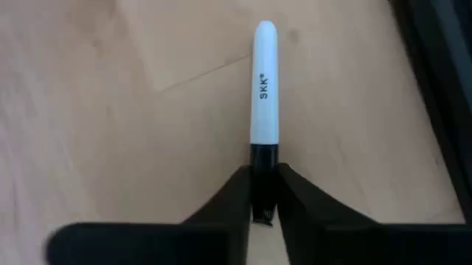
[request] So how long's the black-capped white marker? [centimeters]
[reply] 7.1 cm
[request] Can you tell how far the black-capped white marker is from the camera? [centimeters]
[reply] 8.4 cm
